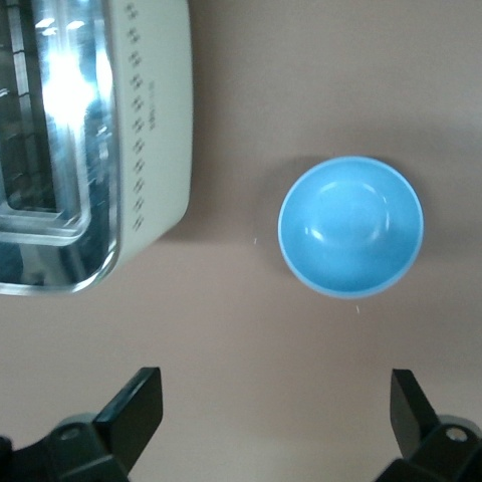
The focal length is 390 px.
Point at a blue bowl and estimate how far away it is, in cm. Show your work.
Location: (351, 225)
Opposite edges: (278, 227), (423, 227)
Apparent size = 423 - 278 = 145 px
True size ≈ 13.7 cm
Distance = focal length × true size / apparent size = 390 × 13.7 / 145 = 36.8 cm
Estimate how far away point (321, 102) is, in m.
0.38
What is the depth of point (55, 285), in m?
0.25
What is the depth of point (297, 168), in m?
0.40
